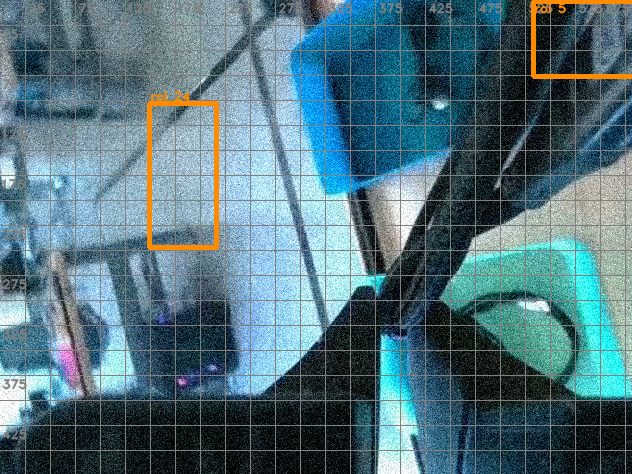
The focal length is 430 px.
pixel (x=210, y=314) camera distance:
3.02 meters
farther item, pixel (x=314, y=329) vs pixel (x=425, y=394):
pixel (x=314, y=329)
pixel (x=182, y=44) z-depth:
2.94 meters
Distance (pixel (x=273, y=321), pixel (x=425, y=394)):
2.55 meters
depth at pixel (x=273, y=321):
2.57 meters
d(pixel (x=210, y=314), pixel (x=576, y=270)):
2.91 meters
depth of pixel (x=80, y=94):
3.54 meters
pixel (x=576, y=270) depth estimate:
0.31 meters
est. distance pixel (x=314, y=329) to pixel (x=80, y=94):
2.76 meters
